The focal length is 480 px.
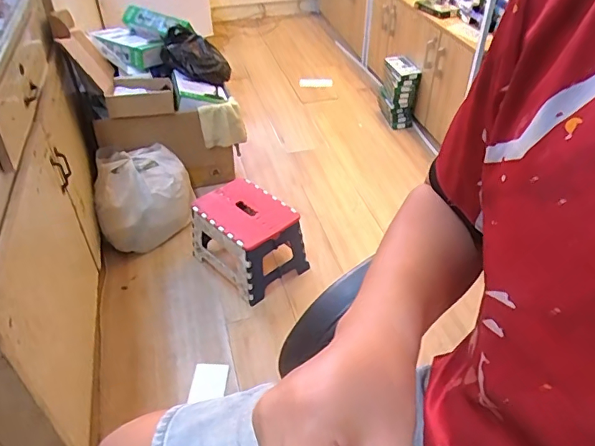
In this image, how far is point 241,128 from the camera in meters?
1.64

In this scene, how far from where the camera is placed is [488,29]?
1.54 metres

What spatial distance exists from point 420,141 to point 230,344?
1164 mm

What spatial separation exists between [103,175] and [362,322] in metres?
1.43

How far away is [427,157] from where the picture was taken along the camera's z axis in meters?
1.91

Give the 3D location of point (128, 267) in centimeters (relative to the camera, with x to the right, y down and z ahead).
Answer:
(-51.9, 13.6, 146.5)

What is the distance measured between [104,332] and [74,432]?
0.32 m

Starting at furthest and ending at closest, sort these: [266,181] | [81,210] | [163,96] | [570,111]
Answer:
1. [266,181]
2. [163,96]
3. [81,210]
4. [570,111]

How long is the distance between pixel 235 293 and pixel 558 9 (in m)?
1.25

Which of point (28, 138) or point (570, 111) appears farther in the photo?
point (28, 138)

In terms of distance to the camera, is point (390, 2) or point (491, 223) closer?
point (491, 223)

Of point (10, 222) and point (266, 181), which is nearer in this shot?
point (10, 222)

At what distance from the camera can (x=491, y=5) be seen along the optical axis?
1.49 m

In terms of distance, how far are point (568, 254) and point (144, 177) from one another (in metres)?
1.39

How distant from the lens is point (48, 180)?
1.13 m

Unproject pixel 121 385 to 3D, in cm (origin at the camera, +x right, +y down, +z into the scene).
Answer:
(-43.1, 39.7, 117.3)

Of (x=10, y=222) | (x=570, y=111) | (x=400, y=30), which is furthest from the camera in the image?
(x=400, y=30)

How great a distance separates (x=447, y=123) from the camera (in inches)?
71.92

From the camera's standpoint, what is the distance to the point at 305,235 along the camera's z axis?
4.850 ft

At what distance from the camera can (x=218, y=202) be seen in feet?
4.45

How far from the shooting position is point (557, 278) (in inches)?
9.59

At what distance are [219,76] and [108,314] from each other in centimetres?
94.7

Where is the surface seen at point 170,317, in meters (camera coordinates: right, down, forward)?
(-0.356, 0.264, 1.342)
